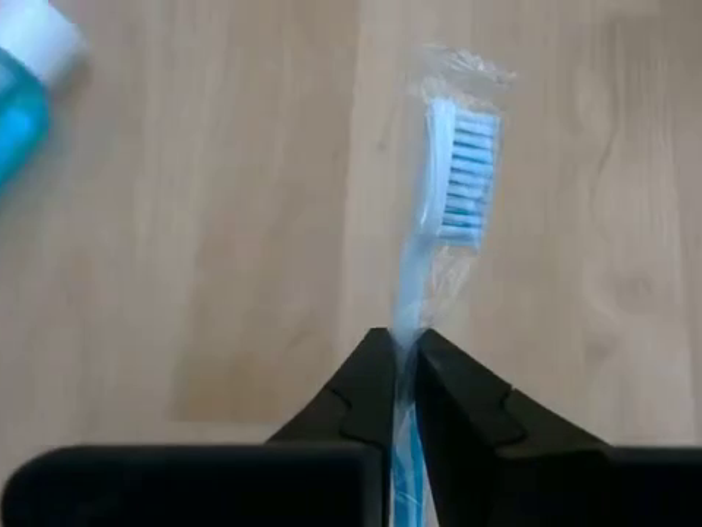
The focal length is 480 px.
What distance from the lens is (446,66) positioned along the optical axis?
18.6 cm

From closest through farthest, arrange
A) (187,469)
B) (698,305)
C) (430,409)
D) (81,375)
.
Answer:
1. (187,469)
2. (430,409)
3. (81,375)
4. (698,305)

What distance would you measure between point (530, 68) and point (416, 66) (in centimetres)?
5.0

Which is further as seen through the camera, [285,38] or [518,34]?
[518,34]

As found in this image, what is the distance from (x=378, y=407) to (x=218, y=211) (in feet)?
0.353

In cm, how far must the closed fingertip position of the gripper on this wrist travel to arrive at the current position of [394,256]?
6.0

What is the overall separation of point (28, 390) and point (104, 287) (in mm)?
35

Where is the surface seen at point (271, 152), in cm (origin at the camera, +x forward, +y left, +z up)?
(16.4, 2.8, 3.8)

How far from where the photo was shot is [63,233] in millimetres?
145

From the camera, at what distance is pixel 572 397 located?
6.57 inches

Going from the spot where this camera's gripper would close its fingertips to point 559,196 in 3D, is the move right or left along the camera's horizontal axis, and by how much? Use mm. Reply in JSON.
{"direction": "right", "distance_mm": 70}

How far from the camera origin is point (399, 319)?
160 mm

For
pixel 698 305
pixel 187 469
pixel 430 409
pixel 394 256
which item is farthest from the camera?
pixel 698 305

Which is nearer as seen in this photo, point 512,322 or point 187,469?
point 187,469

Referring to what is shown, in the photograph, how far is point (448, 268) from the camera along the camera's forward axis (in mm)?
168

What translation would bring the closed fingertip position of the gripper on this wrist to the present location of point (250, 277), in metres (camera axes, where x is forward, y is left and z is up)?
(0.045, 0.044, 0.014)

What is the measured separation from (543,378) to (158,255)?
0.450 ft

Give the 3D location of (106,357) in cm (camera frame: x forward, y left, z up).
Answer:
(14.0, 7.3, -2.8)

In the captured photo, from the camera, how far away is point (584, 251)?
18.1 cm

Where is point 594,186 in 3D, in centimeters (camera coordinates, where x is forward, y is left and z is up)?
(18.8, -9.8, 3.1)

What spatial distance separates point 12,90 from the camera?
133 mm

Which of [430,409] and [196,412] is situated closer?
[430,409]

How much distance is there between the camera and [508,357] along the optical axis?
6.50 inches

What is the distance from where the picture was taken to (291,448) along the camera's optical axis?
0.035 m

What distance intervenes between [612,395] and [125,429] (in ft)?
0.540

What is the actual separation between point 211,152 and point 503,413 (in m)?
0.130

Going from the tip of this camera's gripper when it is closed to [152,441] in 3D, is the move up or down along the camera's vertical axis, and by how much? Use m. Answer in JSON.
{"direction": "down", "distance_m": 0.033}
